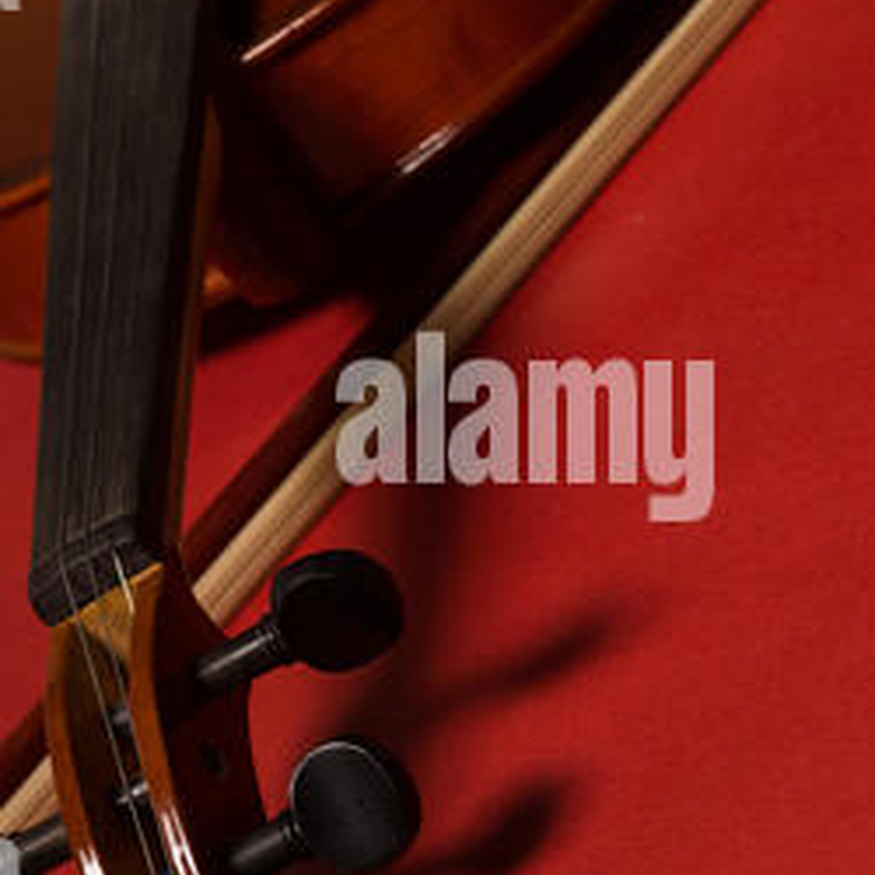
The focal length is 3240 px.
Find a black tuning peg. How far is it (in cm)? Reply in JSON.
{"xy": [313, 621], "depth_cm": 62.4}
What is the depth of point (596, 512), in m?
0.728
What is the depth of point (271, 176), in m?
0.787
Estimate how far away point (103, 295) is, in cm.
71.8
